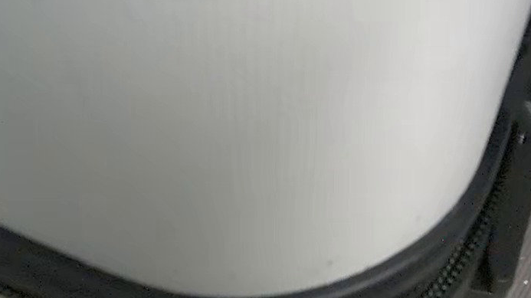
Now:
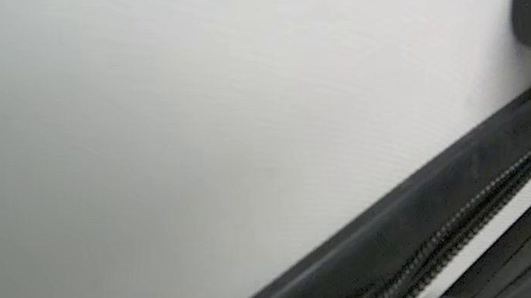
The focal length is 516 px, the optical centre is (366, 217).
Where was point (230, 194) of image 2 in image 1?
moved
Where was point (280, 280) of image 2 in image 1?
moved
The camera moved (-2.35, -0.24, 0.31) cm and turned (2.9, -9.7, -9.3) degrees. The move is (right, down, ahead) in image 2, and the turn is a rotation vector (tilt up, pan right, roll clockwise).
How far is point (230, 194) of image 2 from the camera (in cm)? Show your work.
Match in image 1: it moved, so can't triangulate
Depth ~ 6.3 cm
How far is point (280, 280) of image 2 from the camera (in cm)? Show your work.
Match in image 1: it moved, so can't triangulate
Depth ~ 7.5 cm
